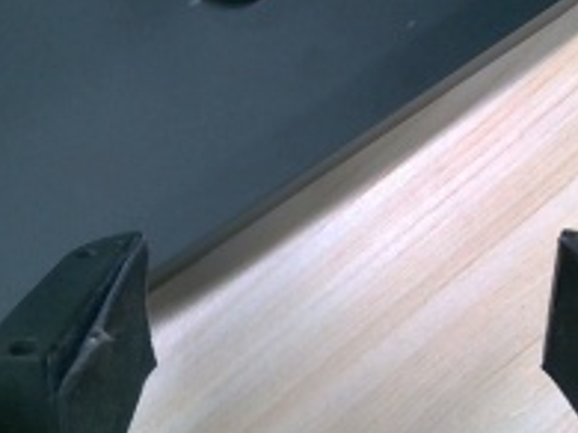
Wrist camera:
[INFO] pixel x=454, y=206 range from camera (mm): 169
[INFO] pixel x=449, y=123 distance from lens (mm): 174
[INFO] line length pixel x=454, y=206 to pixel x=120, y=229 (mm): 86
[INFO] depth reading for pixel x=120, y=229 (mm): 156
